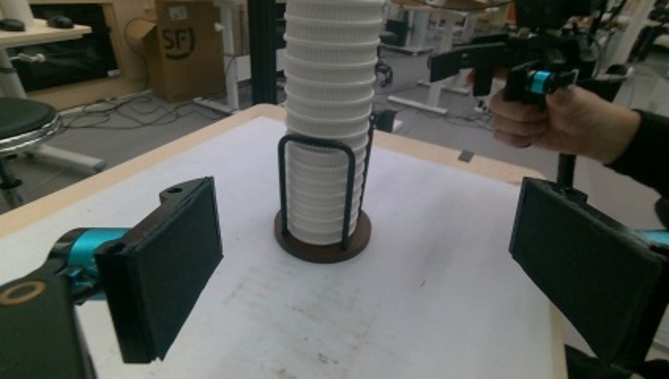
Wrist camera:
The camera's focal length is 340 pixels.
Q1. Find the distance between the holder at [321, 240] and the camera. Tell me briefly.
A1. Looks like 1.1ft.

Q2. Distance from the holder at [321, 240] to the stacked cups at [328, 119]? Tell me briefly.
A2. Roughly 0.4ft in a straight line.

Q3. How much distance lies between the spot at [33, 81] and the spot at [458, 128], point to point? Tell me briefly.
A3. About 9.2ft apart.

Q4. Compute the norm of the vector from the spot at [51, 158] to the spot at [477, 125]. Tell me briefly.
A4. Roughly 8.7ft in a straight line.

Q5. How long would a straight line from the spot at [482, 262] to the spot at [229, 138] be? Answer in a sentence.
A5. It comes to 1.4ft.

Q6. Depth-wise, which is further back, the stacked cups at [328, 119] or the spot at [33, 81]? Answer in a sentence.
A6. The farther one is the spot at [33, 81].

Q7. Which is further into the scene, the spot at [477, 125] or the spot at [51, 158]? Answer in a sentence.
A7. The spot at [477, 125] lies farther out.

